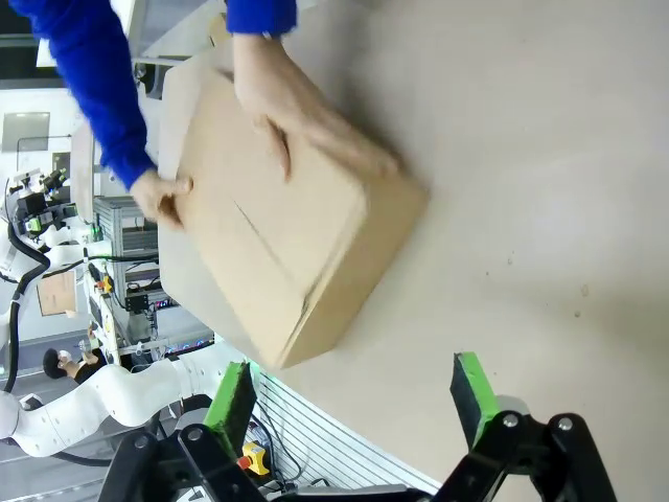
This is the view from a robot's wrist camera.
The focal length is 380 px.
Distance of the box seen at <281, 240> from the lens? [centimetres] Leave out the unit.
39.3
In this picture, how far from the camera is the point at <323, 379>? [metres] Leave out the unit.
0.535
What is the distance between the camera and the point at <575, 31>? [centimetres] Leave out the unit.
23.7
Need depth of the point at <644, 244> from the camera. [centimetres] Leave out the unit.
23.2
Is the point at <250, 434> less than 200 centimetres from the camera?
Yes
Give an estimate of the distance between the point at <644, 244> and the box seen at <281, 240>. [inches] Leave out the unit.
13.6
